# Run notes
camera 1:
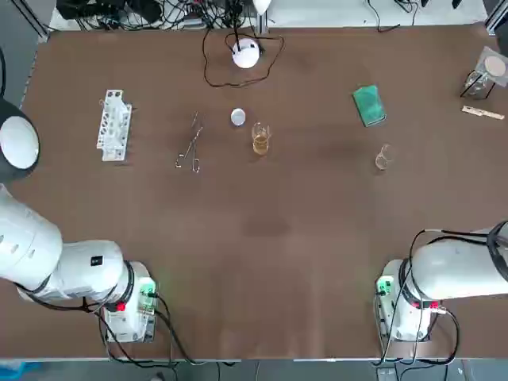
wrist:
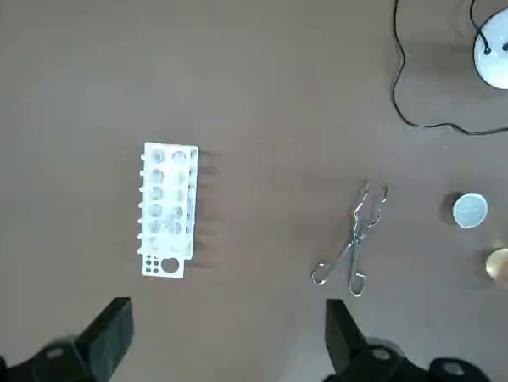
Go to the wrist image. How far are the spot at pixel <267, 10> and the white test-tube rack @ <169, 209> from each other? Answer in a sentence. The distance from the spot at pixel <267, 10> to the white test-tube rack @ <169, 209> is 0.389 meters.
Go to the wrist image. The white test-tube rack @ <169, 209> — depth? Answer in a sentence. The estimated depth of the white test-tube rack @ <169, 209> from the camera is 0.537 meters.
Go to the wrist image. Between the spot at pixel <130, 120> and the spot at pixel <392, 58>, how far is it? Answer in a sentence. A straight line from the spot at pixel <392, 58> to the spot at pixel <130, 120> would be 0.493 meters long.
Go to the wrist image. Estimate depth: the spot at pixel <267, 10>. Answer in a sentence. The distance between the lens and the spot at pixel <267, 10> is 0.585 meters.
